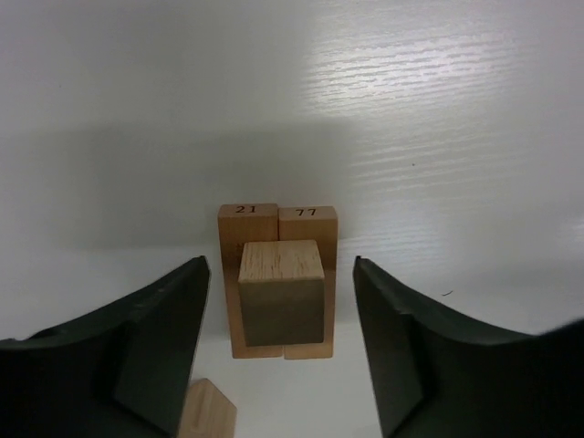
> Is the gripper situated to the left of the tan block near [242, 223]?
[A] No [B] Yes
A
> Work out the camera-relative left/right, up/down and forward/back move that takes the tan block near [242, 223] to the spot where the small tan cube near [280, 273] is.
Right: 1.6 cm, then down: 1.7 cm, then back: 2.1 cm.
